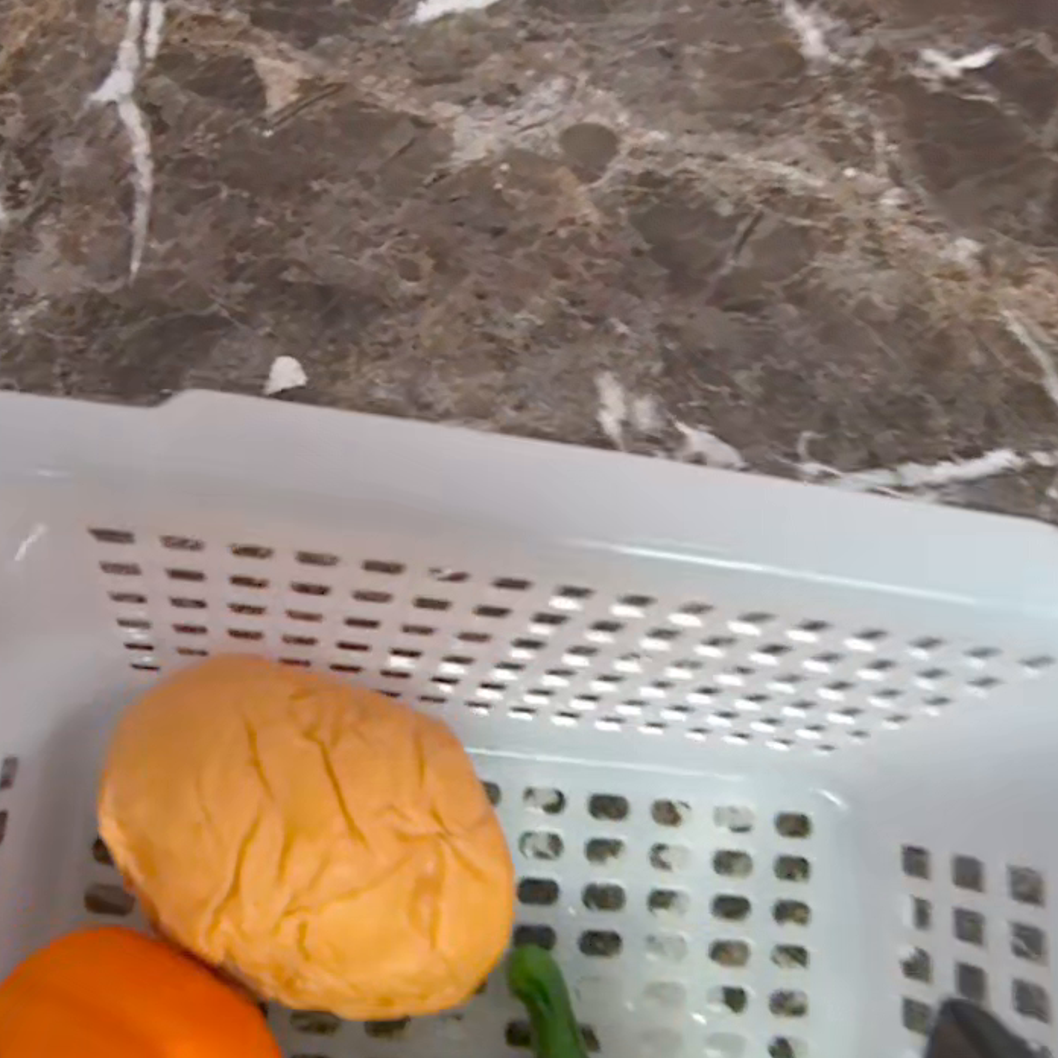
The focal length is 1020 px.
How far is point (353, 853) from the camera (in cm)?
17.4
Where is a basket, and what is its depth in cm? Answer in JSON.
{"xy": [888, 756], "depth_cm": 23.5}
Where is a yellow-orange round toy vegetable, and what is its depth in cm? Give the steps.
Location: (300, 832)
Endpoints: (104, 773), (513, 909)
Apparent size = sqrt((513 - 104)**2 + (909 - 773)**2) = 431 px
Real size ~ 7.7 cm
Depth = focal length * real size / apparent size = 1020 * 7.7 / 431 = 18.2 cm
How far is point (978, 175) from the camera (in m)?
0.301
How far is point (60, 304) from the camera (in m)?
0.249
